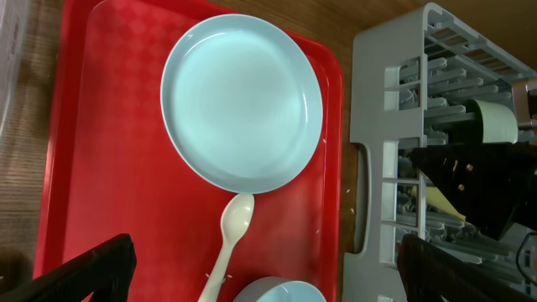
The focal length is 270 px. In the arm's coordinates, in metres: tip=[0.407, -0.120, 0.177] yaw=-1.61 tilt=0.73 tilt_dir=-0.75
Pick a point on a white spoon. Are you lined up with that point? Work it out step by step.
White spoon: at (237, 213)
Where the gripper would land if lowered vertically: (167, 199)
Error right in the image ≈ 0.068 m
Error up in the image ≈ -0.016 m
Image right, in the arm's axes = (cos(yaw), sin(yaw)) = (cos(-1.61), sin(-1.61)) = (-0.039, -0.999)
Image up, in the arm's axes = (-sin(yaw), cos(yaw)) = (0.999, -0.039)
Move = error right × image right + error up × image up = 0.068 × (-0.039, -0.999) + (-0.016) × (0.999, -0.039) = (-0.019, -0.067) m
Target = tip + move = (0.407, -0.120) + (-0.019, -0.067) = (0.388, -0.187) m
Length of the move = √((-0.019)² + (-0.067)²) = 0.070 m
Lined up (within 0.02 m)? 0.070 ≥ 0.02, so no
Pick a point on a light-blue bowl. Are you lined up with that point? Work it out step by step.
Light-blue bowl: at (241, 101)
Where the gripper would land if lowered vertically: (167, 199)
Error right in the image ≈ 0.072 m
Error up in the image ≈ 0.102 m
Image right, in the arm's axes = (cos(yaw), sin(yaw)) = (cos(-1.61), sin(-1.61)) = (-0.039, -0.999)
Image up, in the arm's axes = (-sin(yaw), cos(yaw)) = (0.999, -0.039)
Move = error right × image right + error up × image up = 0.072 × (-0.039, -0.999) + 0.102 × (0.999, -0.039) = (0.099, -0.076) m
Target = tip + move = (0.407, -0.120) + (0.099, -0.076) = (0.506, -0.196) m
Length of the move = √(0.099² + (-0.076)²) = 0.125 m
Lined up (within 0.02 m)? 0.125 ≥ 0.02, so no
